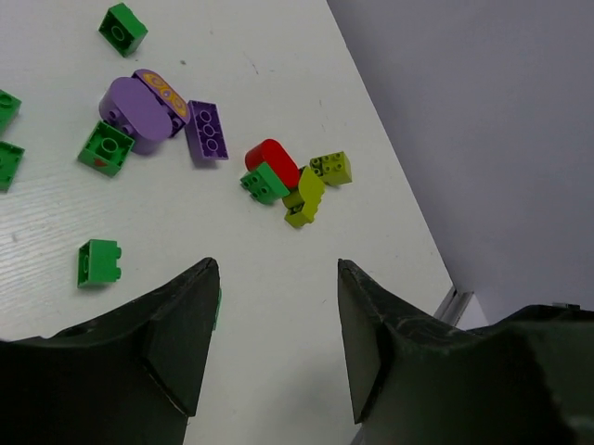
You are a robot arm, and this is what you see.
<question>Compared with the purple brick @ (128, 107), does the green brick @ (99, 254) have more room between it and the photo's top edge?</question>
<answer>Yes</answer>
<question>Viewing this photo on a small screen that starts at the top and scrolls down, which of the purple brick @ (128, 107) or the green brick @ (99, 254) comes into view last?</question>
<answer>The green brick</answer>
